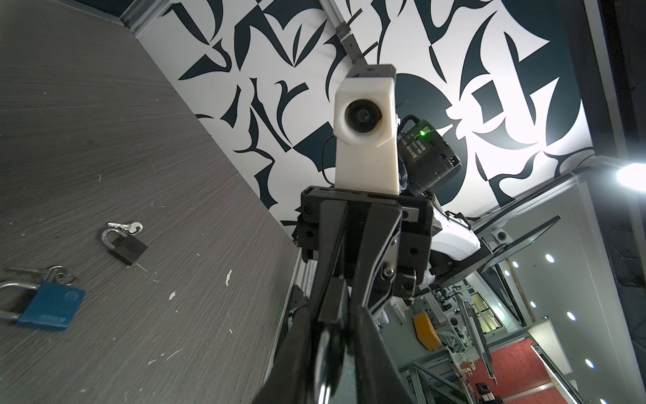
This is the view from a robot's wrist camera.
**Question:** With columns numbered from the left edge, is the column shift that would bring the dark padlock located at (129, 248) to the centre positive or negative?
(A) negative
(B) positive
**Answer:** (B)

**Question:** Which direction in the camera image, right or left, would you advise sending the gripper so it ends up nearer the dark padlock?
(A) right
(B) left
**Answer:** (B)

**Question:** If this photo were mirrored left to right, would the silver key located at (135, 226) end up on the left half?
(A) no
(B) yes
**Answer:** (A)

